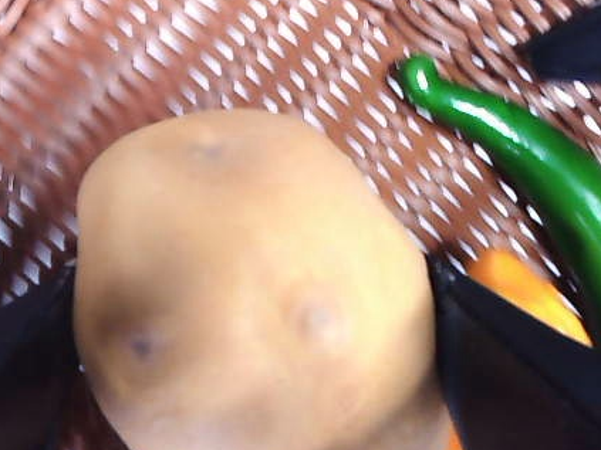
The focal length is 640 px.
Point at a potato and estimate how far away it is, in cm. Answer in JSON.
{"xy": [255, 308], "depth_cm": 9.3}
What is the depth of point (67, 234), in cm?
18.8
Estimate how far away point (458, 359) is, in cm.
11.1
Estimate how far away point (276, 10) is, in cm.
20.1
